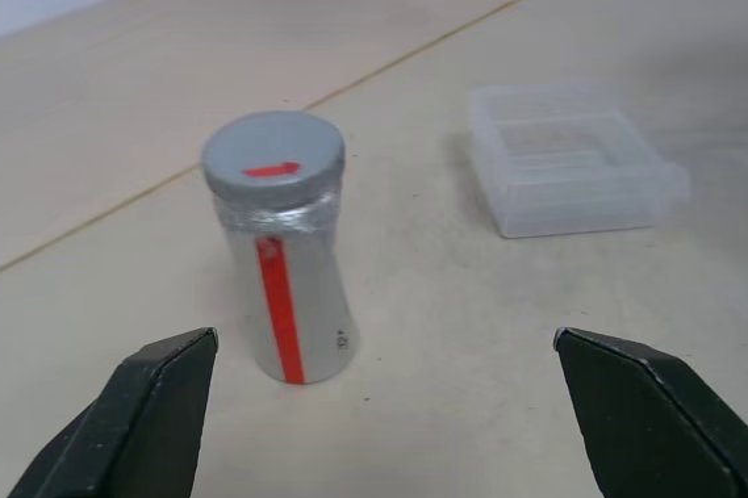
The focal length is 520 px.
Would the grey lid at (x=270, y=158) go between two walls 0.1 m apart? yes
